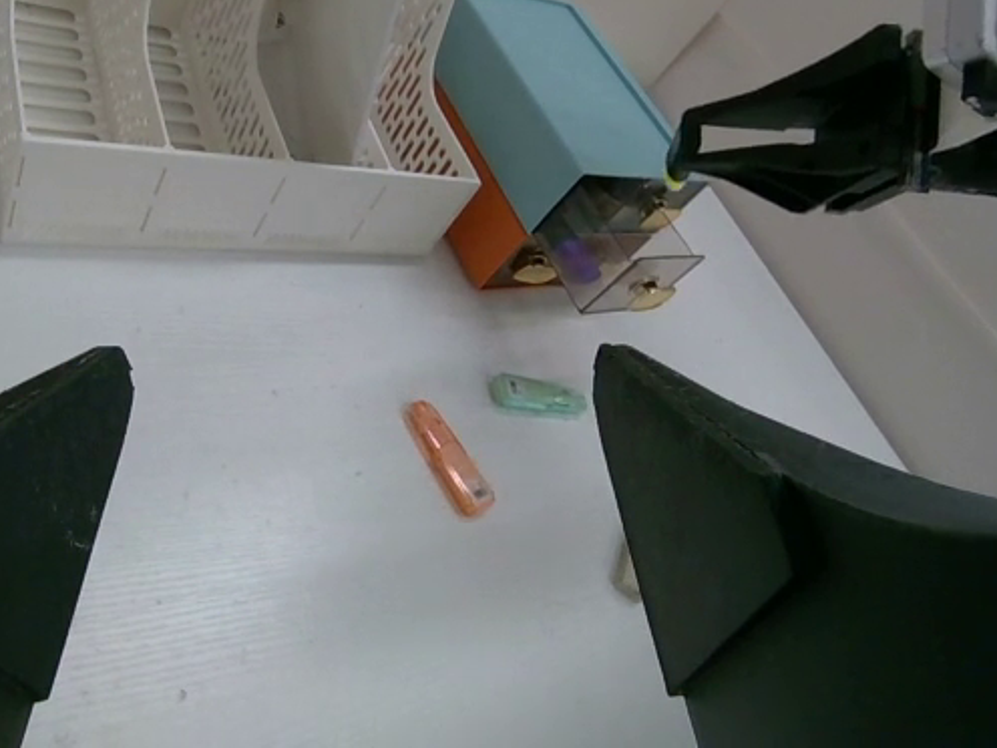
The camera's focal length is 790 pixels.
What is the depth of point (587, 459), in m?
0.595
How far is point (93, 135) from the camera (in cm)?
56.2
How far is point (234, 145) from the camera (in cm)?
58.7
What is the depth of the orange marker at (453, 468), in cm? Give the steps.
Actual size ~ 8.5 cm
Opposite edges: (411, 405), (484, 514)
Size in pixels = sqrt((484 - 411)**2 + (514 - 405)**2) = 131 px
Distance = focal length * actual size / size in pixels = 790 * 8.5 / 131 = 51.3 cm
